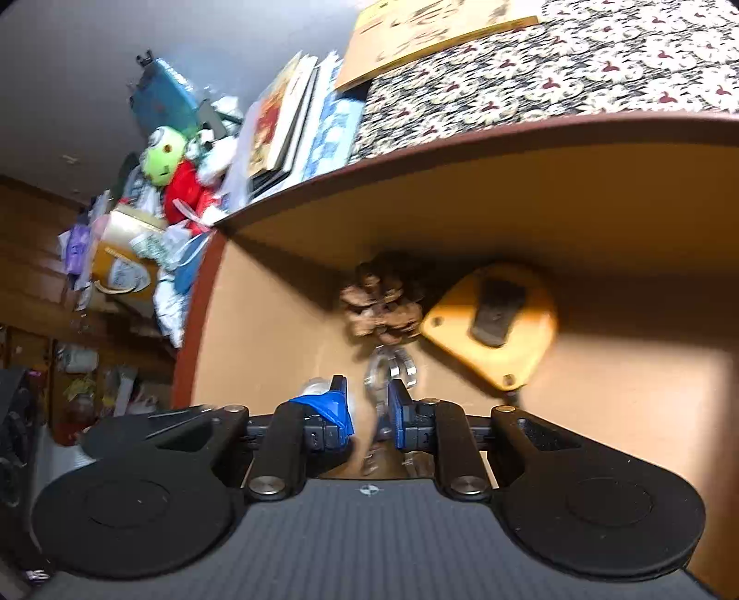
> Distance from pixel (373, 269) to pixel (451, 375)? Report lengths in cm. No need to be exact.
Approx. 7 cm
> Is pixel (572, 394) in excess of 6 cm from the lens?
Yes
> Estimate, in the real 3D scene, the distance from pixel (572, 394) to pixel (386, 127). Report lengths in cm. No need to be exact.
Approx. 26 cm
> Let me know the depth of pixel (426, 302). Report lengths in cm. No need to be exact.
Approx. 19 cm
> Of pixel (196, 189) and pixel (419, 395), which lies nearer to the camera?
Pixel (419, 395)
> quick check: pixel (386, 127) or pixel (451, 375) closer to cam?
Pixel (451, 375)
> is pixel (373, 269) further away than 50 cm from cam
No
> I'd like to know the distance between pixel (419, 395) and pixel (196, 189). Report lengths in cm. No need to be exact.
Approx. 53 cm
